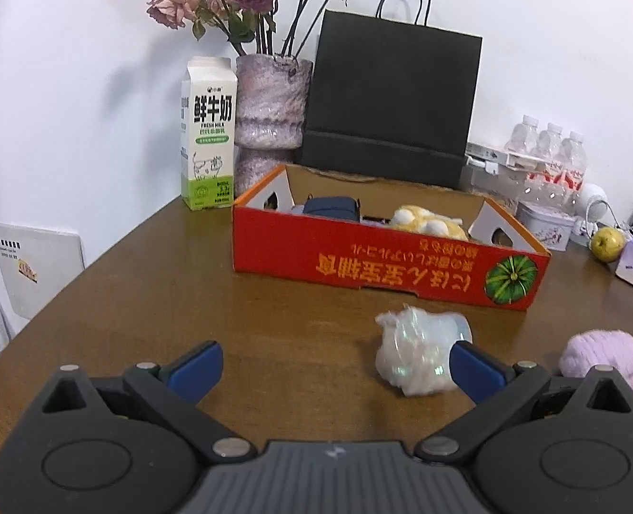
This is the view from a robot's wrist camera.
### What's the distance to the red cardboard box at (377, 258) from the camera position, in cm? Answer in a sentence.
The depth of the red cardboard box at (377, 258) is 33.2cm.

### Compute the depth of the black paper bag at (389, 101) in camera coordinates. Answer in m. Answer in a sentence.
The range from the camera to the black paper bag at (389, 101) is 0.494m.

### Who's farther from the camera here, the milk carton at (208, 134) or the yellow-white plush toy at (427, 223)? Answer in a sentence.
Looking at the milk carton at (208, 134) and the yellow-white plush toy at (427, 223), the one further back is the milk carton.

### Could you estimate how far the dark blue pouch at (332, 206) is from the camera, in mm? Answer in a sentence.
The dark blue pouch at (332, 206) has a depth from the camera of 428mm.

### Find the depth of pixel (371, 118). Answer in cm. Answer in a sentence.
Pixel (371, 118) has a depth from the camera of 50.7cm.

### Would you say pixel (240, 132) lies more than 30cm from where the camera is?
yes

